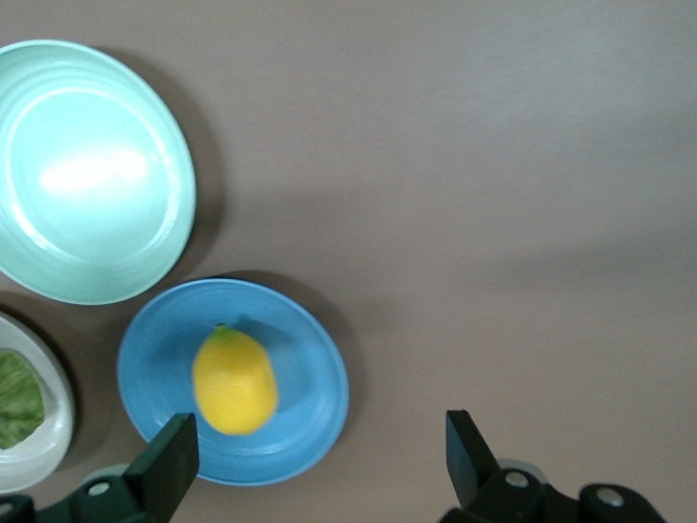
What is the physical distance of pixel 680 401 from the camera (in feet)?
1.14

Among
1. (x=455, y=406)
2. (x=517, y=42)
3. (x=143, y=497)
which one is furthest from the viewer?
(x=455, y=406)

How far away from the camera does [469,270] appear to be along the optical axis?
33.7 cm

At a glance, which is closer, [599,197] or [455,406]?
[599,197]

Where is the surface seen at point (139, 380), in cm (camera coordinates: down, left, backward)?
(10.5, 18.5, -37.3)

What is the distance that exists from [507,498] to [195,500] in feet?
1.39

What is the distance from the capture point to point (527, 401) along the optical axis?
36.1 centimetres

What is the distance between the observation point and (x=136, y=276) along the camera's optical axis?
345 mm

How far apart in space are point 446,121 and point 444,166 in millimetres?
32

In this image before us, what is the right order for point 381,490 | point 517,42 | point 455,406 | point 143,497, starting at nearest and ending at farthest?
point 143,497 < point 517,42 < point 455,406 < point 381,490

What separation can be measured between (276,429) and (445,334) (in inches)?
6.96

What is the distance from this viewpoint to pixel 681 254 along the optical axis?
319 mm

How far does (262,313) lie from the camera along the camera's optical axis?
0.35 m

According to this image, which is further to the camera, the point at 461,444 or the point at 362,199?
the point at 362,199

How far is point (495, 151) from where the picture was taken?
1.022 ft

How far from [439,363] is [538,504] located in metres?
0.27

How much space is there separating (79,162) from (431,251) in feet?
0.95

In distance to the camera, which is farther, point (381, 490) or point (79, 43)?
point (381, 490)

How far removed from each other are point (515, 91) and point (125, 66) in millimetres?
280

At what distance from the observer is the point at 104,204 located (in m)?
0.35

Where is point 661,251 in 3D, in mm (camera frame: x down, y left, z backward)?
(-8, -240, -320)

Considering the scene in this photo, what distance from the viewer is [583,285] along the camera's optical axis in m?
0.33

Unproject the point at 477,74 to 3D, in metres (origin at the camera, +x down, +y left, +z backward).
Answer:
(-0.133, -0.092, -0.299)
